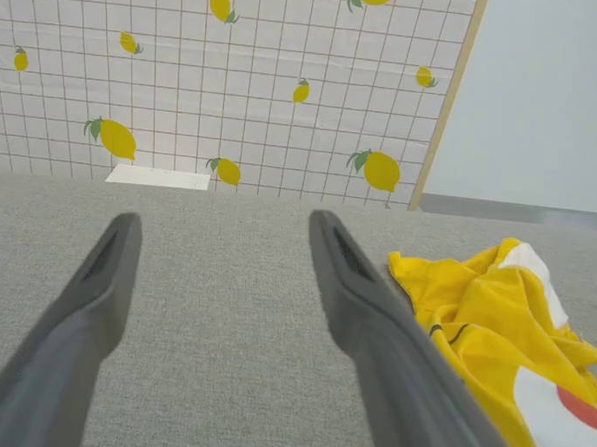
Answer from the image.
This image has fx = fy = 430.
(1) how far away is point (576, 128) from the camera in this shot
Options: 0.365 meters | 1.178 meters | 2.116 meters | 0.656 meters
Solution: 1.178 meters
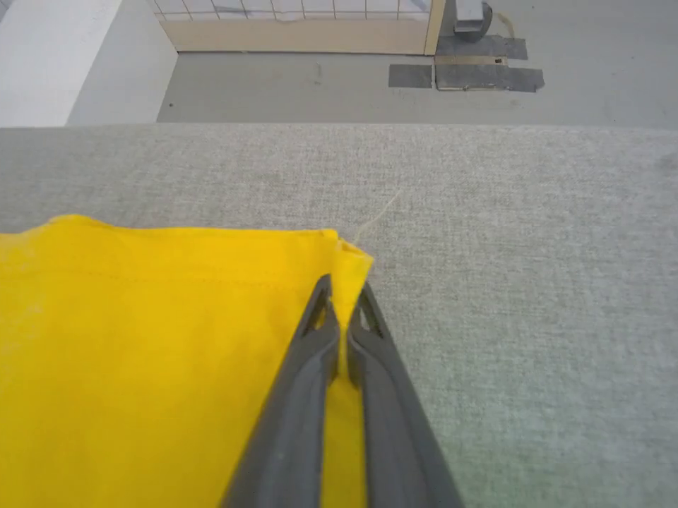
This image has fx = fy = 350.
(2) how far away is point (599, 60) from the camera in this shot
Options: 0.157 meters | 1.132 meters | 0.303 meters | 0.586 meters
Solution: 0.586 meters
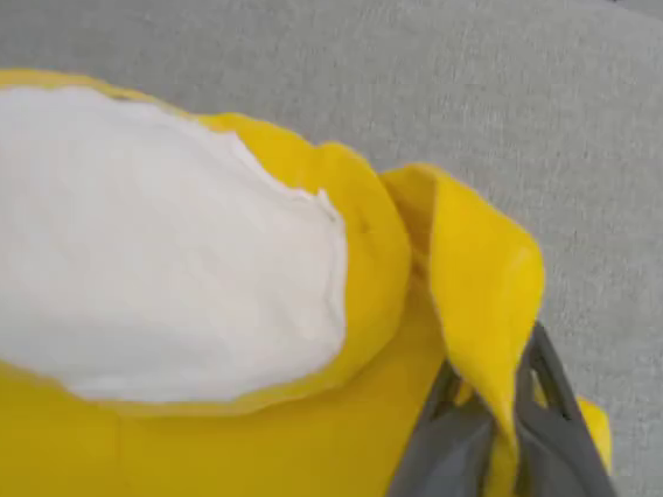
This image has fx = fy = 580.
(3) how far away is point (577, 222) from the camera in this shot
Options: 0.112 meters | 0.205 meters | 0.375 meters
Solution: 0.205 meters
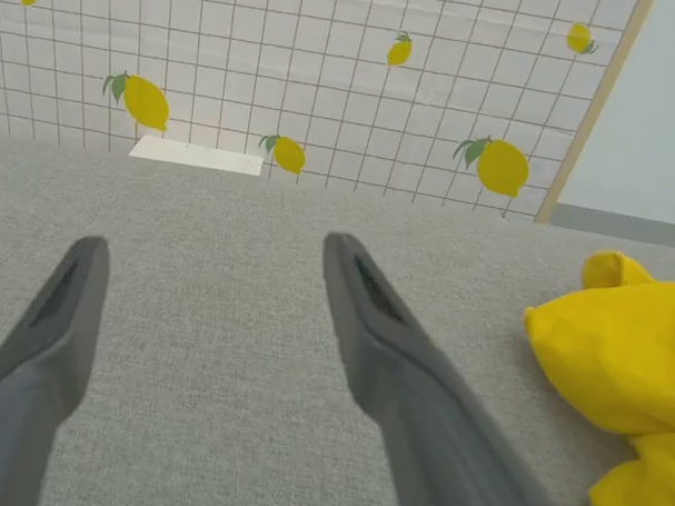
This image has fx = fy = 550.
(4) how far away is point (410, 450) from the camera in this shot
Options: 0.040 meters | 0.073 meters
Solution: 0.073 meters
